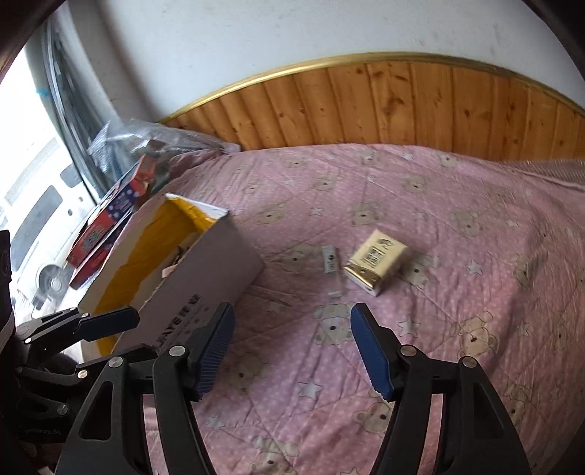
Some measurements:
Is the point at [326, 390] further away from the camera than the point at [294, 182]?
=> no
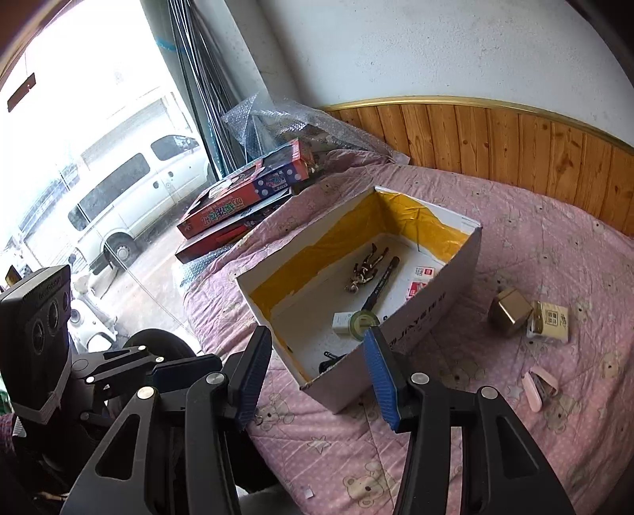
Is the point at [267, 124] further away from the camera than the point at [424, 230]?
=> yes
